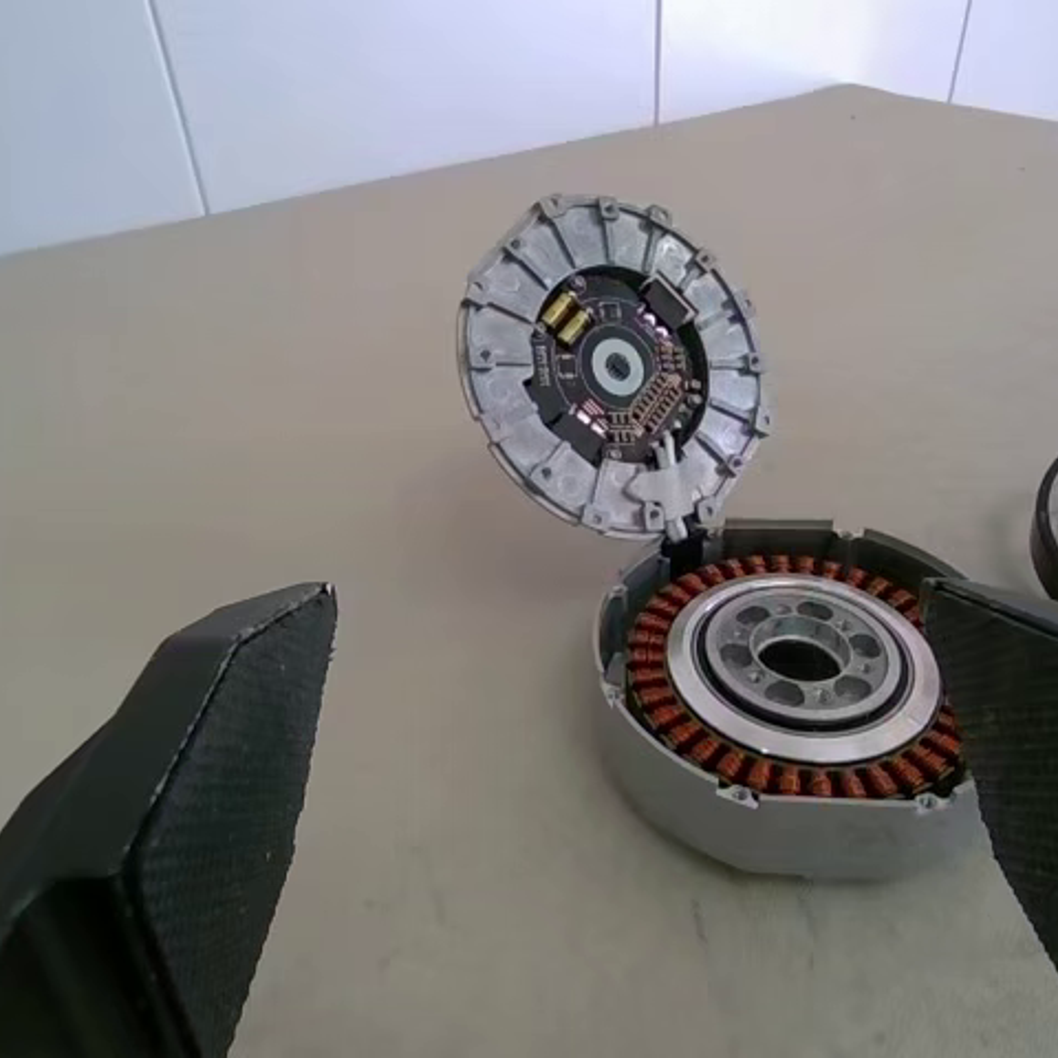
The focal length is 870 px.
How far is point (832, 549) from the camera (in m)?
0.218
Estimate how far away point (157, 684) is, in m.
0.072
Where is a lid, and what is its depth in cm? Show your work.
Position in the image: (611, 364)
Endpoints: (489, 251), (733, 482)
Size in pixels = √((733 − 489)² + (482 − 251)²) = 336 px
Physical size ≈ 8.6 cm
Distance = focal length × physical size ÷ size in pixels = 870 × 8.6 ÷ 336 = 22.3 cm
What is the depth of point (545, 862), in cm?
18.0
